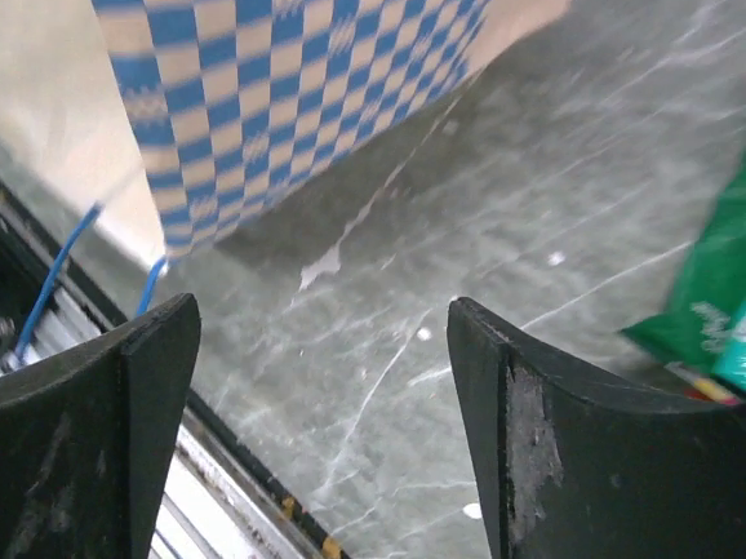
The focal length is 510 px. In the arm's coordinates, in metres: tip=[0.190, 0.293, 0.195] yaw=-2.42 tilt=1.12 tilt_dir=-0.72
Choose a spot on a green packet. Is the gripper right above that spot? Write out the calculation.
Green packet: pixel (689, 332)
Going straight down, the gripper lands at: (411, 334)
Gap right in the image ≈ 0.144 m
Gap up in the image ≈ -0.003 m
Image right, in the arm's axes = (cos(yaw), sin(yaw)) = (cos(-2.42), sin(-2.42)) = (-0.751, -0.661)
Image up, in the arm's axes = (-sin(yaw), cos(yaw)) = (0.661, -0.751)
Move = gap right × image right + gap up × image up = 0.144 × (-0.751, -0.661) + (-0.003) × (0.661, -0.751) = (-0.110, -0.093) m
Target = tip + move = (0.190, 0.293) + (-0.110, -0.093) = (0.080, 0.200) m
Length of the move = √((-0.110)² + (-0.093)²) = 0.144 m
Lined up (within 0.02 m)? 0.144 ≥ 0.02, so no
